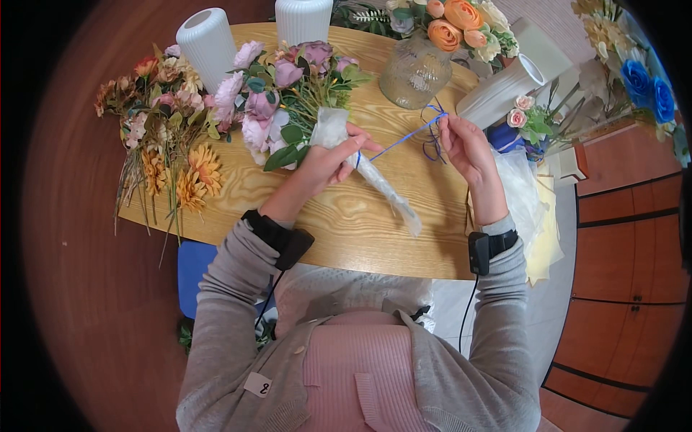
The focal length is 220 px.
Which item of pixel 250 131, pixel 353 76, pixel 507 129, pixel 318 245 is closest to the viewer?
pixel 250 131

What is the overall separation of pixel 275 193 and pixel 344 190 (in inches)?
5.07

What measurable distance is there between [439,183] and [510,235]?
0.19 meters

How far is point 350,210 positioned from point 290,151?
154 mm

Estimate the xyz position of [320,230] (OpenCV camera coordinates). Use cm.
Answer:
(-6.7, 2.1, 37.5)

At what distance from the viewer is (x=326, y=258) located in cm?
37.2

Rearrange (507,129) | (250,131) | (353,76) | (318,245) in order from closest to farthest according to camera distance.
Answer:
(250,131) < (353,76) < (318,245) < (507,129)

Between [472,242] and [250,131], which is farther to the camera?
[472,242]

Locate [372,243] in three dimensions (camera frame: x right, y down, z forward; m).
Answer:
(0.022, 0.045, 0.387)

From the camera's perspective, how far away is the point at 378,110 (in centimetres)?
41.9

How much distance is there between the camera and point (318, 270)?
52.3cm

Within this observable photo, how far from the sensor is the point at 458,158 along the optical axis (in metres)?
0.33

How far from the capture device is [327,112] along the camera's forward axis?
0.847 feet

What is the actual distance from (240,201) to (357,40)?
1.616ft

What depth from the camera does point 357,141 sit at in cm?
29.2

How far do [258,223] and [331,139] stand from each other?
0.16 meters

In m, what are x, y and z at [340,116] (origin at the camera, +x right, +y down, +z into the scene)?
(-0.025, -0.134, 0.270)

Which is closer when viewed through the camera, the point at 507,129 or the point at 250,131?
the point at 250,131

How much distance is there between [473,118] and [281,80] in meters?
0.42

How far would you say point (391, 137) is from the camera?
0.42 meters

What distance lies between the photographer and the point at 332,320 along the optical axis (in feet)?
1.15

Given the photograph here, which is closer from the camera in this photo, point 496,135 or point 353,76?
point 353,76

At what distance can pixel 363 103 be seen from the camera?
0.42m
